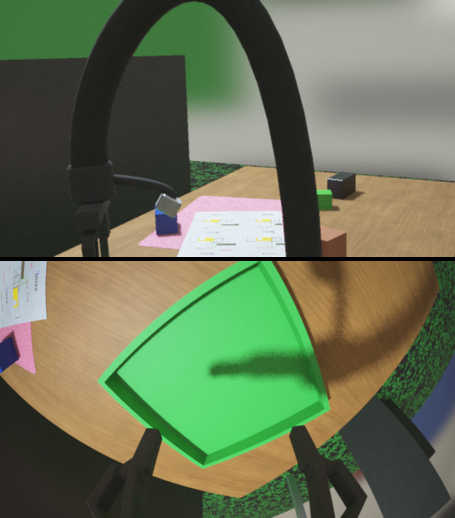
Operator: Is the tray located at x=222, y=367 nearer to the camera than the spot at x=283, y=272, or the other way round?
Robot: The spot at x=283, y=272.
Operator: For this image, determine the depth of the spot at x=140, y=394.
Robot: 19.3 cm.
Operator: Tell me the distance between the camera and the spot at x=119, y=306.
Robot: 13.6 cm.
